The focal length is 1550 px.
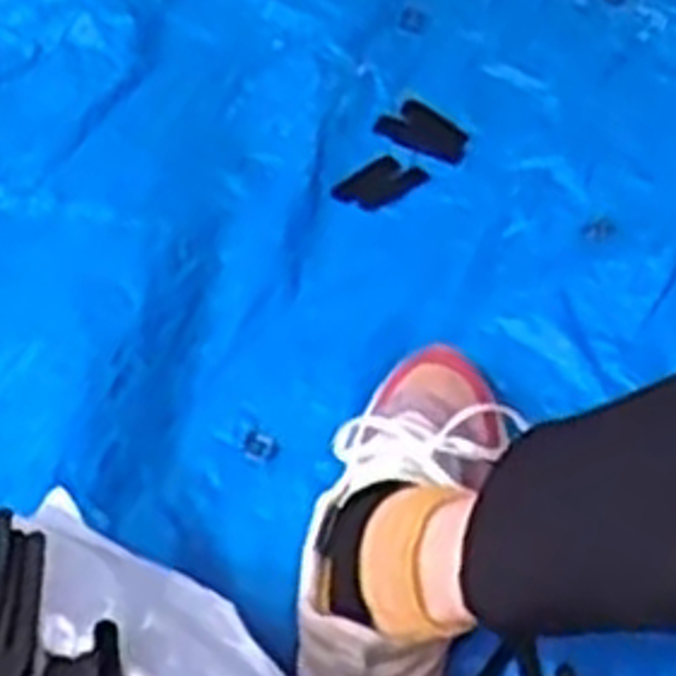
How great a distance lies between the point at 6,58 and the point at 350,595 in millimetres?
582

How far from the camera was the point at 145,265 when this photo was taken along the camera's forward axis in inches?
40.17

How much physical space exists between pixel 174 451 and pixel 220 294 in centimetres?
11.9

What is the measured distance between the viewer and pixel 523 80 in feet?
3.793

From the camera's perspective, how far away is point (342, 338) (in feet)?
3.283

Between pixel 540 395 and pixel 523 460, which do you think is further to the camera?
pixel 540 395

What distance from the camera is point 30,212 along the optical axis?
1075 millimetres

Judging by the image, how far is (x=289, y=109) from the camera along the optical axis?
113.1 cm

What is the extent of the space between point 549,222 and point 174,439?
304 mm

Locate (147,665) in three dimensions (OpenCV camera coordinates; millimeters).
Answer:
(-73, 126, 603)

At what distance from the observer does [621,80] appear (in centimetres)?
115.1

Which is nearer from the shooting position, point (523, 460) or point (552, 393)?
point (523, 460)

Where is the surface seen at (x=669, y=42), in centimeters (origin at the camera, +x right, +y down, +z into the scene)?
(25.3, -22.6, 116.5)

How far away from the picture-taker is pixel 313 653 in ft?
2.635

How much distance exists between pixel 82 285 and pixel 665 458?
496mm

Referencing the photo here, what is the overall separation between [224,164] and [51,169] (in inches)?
4.85

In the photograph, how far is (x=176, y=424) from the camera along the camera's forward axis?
0.971 m

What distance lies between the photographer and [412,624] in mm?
764

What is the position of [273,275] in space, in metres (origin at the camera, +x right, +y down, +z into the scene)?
(-0.043, -0.042, 1.039)

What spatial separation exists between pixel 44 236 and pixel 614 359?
0.392 m
